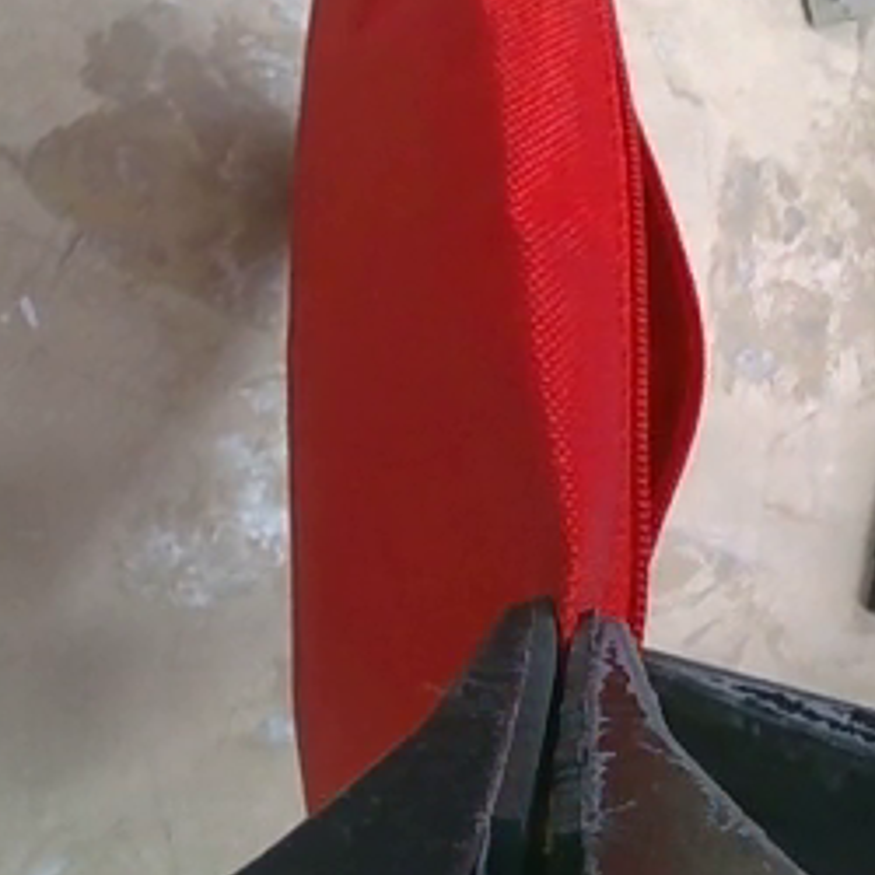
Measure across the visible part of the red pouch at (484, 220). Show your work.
Actual size ~ 5.6 cm
Endpoints: (295, 220), (670, 220)
Size in pixels = 670 - 295 = 375 px
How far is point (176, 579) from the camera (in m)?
0.301
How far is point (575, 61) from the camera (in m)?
0.183
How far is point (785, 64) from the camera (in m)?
0.471
